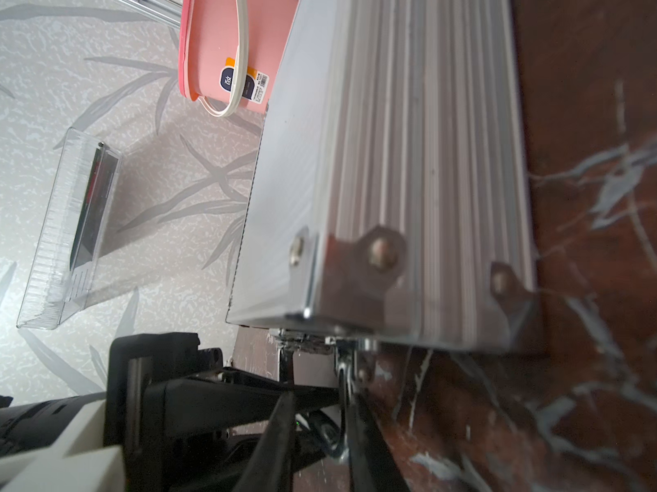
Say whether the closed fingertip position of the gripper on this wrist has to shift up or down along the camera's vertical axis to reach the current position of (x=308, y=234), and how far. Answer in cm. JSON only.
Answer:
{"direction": "up", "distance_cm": 5.3}

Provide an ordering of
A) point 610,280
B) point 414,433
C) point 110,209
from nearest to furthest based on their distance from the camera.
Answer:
point 610,280, point 414,433, point 110,209

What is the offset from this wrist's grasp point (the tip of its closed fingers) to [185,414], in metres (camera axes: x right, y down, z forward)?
(-0.058, 0.016, 0.021)

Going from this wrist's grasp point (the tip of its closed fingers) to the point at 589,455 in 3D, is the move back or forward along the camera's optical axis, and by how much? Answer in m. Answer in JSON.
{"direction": "back", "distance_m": 0.034}

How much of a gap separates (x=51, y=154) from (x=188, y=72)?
0.416 m

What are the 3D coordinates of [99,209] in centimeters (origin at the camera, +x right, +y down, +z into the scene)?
(-47.2, -7.0, 55.3)

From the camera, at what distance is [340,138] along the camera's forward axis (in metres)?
0.063

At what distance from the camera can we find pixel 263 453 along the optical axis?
2.64 inches

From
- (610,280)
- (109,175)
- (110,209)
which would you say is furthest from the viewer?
(110,209)

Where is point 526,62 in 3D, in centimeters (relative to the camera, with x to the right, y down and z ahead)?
(6.5, -5.6, 9.4)

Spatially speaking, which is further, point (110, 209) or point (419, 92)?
point (110, 209)

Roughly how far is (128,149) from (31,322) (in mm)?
367

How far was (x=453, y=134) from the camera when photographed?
7.6cm

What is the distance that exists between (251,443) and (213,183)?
0.644m

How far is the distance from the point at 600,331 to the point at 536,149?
49mm

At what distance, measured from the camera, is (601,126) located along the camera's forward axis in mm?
71

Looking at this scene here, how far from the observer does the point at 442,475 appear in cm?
9.0

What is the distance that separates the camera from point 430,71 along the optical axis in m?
0.077

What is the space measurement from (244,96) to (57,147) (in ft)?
1.483

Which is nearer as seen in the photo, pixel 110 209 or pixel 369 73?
pixel 369 73

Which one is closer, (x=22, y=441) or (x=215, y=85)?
(x=22, y=441)

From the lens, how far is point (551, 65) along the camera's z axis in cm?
8.6

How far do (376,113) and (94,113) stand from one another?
77.0 centimetres

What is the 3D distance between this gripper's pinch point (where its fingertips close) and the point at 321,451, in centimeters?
5.0

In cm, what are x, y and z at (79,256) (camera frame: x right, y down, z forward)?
(-48.0, 1.9, 51.3)

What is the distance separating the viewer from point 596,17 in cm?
7.8

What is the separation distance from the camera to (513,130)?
8.5cm
